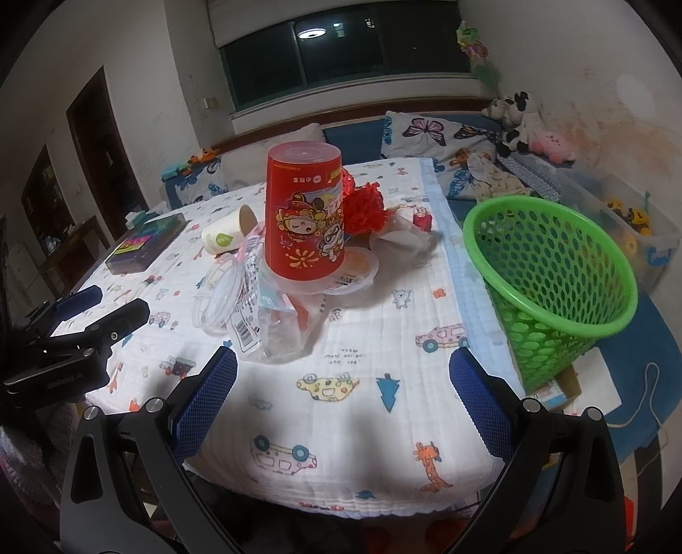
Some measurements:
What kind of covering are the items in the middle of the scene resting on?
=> A white patterned cloth
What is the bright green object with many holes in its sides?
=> Basket
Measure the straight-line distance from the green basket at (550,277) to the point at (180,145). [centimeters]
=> 209.6 centimeters.
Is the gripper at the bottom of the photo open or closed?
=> Open
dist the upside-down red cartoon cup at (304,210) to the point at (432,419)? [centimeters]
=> 17.7 centimeters.
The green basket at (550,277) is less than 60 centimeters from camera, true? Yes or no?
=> Yes.
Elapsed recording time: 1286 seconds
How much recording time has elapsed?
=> 1286 seconds
